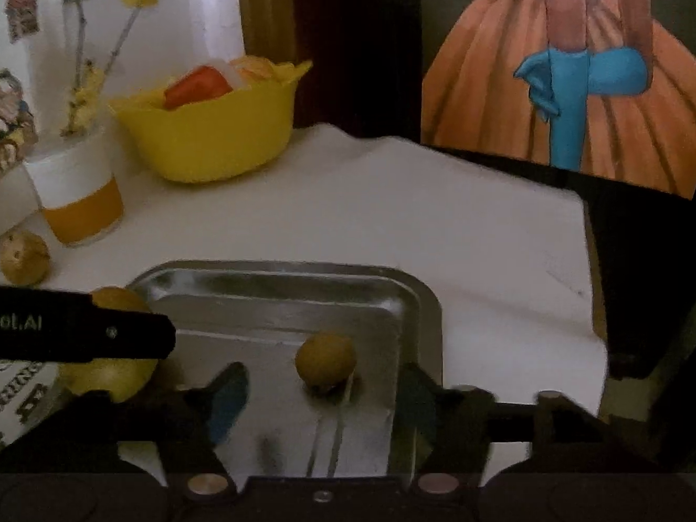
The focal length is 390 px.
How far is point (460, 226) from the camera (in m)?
0.299
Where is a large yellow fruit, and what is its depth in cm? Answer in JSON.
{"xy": [122, 377], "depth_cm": 16.4}
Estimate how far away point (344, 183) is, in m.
0.363
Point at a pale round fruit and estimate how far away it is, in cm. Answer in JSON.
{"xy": [326, 359], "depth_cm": 17.3}
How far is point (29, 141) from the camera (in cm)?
28.7
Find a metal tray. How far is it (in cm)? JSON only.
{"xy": [250, 313], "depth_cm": 23.3}
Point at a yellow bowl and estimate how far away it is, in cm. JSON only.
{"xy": [221, 138], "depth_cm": 33.0}
